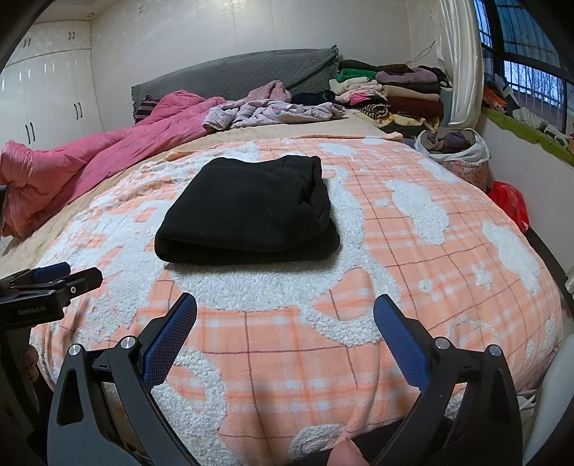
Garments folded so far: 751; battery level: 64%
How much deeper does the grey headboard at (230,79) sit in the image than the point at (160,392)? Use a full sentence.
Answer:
Relative to the camera, the grey headboard at (230,79) is deeper than the point at (160,392) by 152.6 cm.
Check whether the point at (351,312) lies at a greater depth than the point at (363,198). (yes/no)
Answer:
no
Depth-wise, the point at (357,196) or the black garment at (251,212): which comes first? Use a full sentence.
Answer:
Between the black garment at (251,212) and the point at (357,196), the nearer to the camera turns out to be the black garment at (251,212).
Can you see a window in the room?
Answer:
Yes, there is a window on the right side of the room.
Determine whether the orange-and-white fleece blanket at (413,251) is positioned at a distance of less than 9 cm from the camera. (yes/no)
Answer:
no
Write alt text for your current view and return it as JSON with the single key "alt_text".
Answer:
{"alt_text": "A folded black garment lying on an orange-and-white blanket spread over a bed, with gripper jaws in the foreground."}
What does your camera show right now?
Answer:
A bedroom with a folded black garment on a bed covered by an orange-and-white blanket, with piles of clothes and a bunched pink cover farther back.
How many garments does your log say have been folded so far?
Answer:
751 garments
